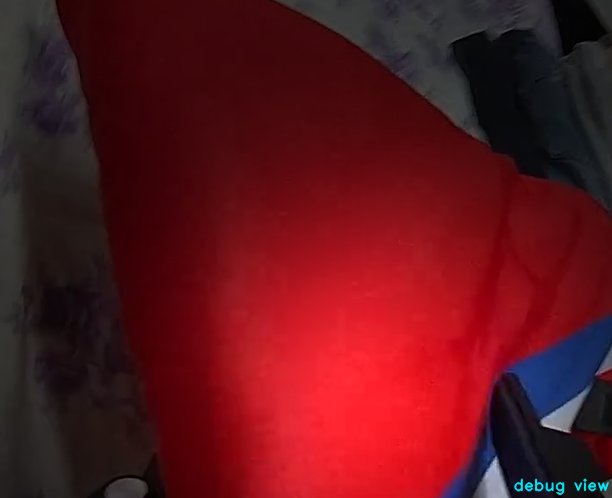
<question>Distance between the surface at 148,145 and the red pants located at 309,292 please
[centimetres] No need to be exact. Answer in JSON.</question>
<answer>{"result_cm": 3}</answer>
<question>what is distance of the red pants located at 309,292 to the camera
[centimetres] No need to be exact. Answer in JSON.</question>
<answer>{"result_cm": 8}</answer>
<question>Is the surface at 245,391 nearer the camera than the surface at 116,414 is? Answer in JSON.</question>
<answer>{"result": true}</answer>
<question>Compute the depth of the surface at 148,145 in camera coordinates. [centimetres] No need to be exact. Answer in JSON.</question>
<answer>{"result_cm": 8}</answer>
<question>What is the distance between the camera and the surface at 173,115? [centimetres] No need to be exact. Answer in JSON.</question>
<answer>{"result_cm": 8}</answer>
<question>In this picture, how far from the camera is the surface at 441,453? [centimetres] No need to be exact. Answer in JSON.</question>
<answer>{"result_cm": 9}</answer>
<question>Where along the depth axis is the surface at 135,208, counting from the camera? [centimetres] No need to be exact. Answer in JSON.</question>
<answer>{"result_cm": 8}</answer>
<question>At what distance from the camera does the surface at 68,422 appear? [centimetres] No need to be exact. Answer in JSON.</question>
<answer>{"result_cm": 13}</answer>
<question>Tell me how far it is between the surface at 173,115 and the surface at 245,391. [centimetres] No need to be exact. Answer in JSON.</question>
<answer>{"result_cm": 4}</answer>
